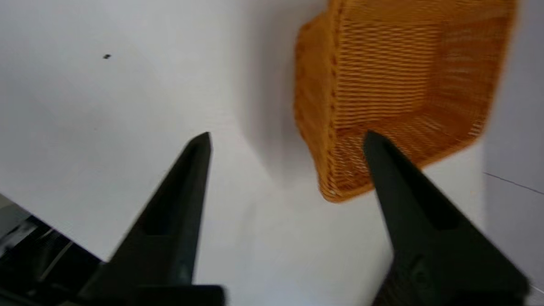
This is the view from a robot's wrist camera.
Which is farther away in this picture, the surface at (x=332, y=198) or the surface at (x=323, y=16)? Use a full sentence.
Comparing how far the surface at (x=332, y=198) and the surface at (x=323, y=16) are from the camera, the farther is the surface at (x=332, y=198).
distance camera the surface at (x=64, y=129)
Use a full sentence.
The camera sees the surface at (x=64, y=129) at a depth of 22.3 cm.
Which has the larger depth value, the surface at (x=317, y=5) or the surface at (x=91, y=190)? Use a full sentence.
Comparing how far the surface at (x=317, y=5) and the surface at (x=91, y=190) are from the camera, the farther is the surface at (x=317, y=5).
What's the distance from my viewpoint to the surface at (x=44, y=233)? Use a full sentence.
Looking through the camera, the surface at (x=44, y=233) is about 25.4 cm away.
